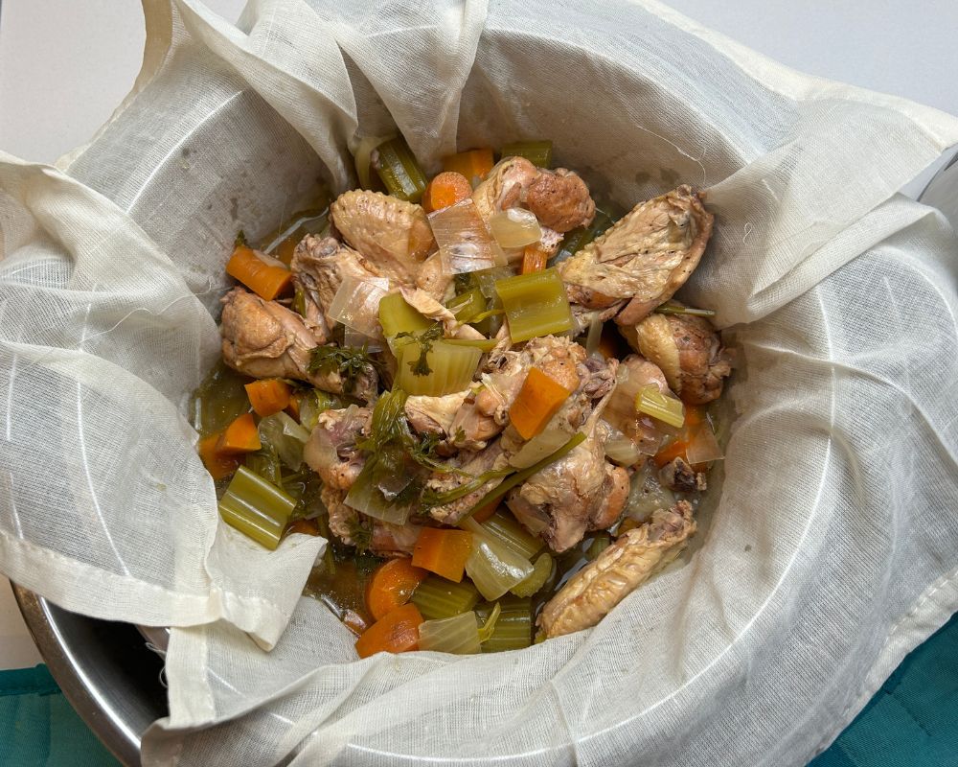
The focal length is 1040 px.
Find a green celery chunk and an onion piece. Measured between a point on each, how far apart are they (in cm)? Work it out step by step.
Green celery chunk: at (436, 367), depth ≈ 44.0 cm
Onion piece: at (465, 239), depth ≈ 46.0 cm
Gap across the image ≈ 5.8 cm
Depth gap = 46.0 - 44.0 = 2.0 cm
Distance = √(gap across the image² + depth gap²) = √(5.8² + 2.0²) = 6.1 cm
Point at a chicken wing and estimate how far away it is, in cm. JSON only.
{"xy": [619, 571], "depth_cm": 43.7}
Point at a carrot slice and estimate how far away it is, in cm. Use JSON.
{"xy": [536, 403], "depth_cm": 41.2}
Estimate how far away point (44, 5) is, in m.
0.562
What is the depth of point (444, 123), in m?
0.463
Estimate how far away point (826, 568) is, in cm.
39.7
